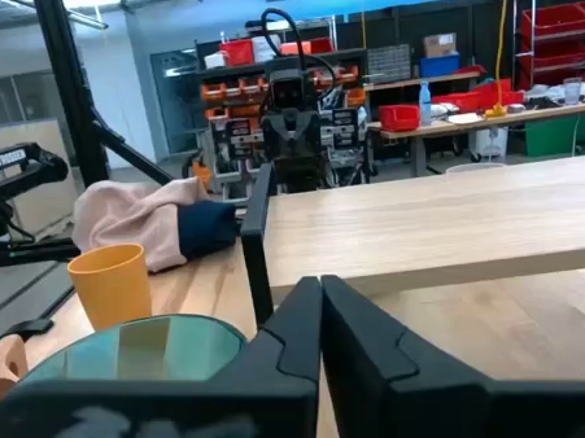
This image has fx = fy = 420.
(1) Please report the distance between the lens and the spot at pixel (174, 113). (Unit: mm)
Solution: About 5038 millimetres.
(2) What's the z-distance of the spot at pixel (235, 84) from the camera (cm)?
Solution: About 232.1 centimetres.
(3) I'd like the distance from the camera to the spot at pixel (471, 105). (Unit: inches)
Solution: About 100.0 inches.
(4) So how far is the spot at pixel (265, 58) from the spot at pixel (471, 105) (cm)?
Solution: About 125.5 centimetres.
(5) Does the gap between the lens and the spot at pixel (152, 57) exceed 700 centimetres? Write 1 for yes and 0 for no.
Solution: 0
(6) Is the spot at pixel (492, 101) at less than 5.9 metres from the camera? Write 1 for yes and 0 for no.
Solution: 1
